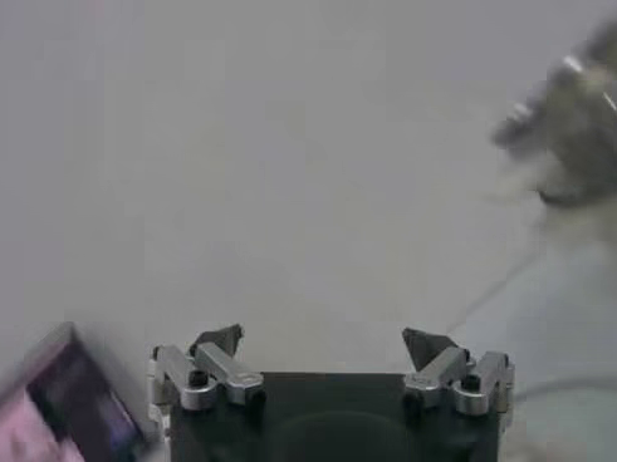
The actual distance between pixel <465, 187> and pixel <141, 212> is close to 56.4 cm.
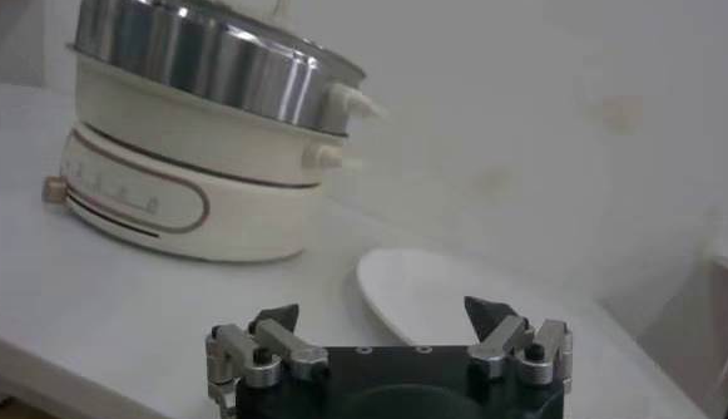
The actual distance between pixel <674, 98> and pixel <602, 247> is close to 27.6 cm.
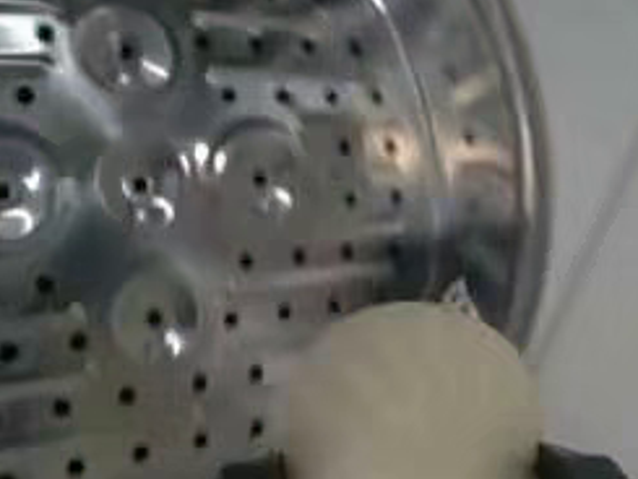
The actual distance between pixel <214, 396> and pixel <587, 334> is close to 35.7 cm.
